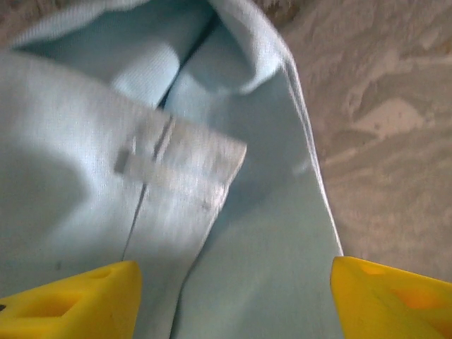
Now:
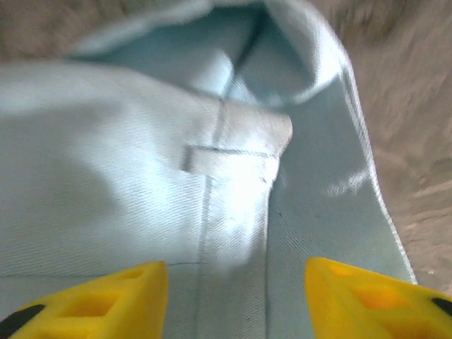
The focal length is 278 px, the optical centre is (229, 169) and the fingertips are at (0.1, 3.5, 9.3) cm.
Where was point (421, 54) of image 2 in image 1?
[320, 38]
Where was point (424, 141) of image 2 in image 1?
[325, 115]
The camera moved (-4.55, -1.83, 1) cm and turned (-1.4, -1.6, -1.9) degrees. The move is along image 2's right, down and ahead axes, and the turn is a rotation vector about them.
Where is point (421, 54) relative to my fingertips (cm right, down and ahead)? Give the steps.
Same point in image 1: (320, 38)
Lens distortion: small
Without the rotation = (320, 38) rotated by (1.4, 1.6, 1.9) degrees = (334, 32)
Shift in x = 334 - 421 = -87 px
Pixels from centre = 334 - 229 = 105 px
Depth = (focal length * move right - pixels from centre * move ahead) / shift = (278 * (-4.55) - 105 * 1) / (-87) = (-1264.9 - 105) / (-87) = -1369.9 / (-87) = 15.7 cm
Right of the camera: about 11.0 cm
Down from the camera: about -6.6 cm
From the fingertips = (right, down, depth) - fingertips = (11.0, -6.6, 15.7) - (0.1, 3.5, 9.3) = (10.9, -10.1, 6.4) cm
Between the fingers? no
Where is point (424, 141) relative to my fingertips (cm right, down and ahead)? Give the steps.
Same point in image 1: (325, 115)
Lens distortion: small
Without the rotation = (325, 115) rotated by (1.4, 1.6, 1.9) degrees = (336, 111)
Shift in x = 336 - 424 = -88 px
Pixels from centre = 336 - 229 = 107 px
Depth = (focal length * move right - pixels from centre * move ahead) / shift = (278 * (-4.55) - 107 * 1) / (-88) = (-1264.9 - 107) / (-88) = -1371.9 / (-88) = 15.6 cm
Right of the camera: about 11.1 cm
Down from the camera: about -1.6 cm
From the fingertips = (right, down, depth) - fingertips = (11.1, -1.6, 15.6) - (0.1, 3.5, 9.3) = (11.0, -5.1, 6.3) cm
Between the fingers? no
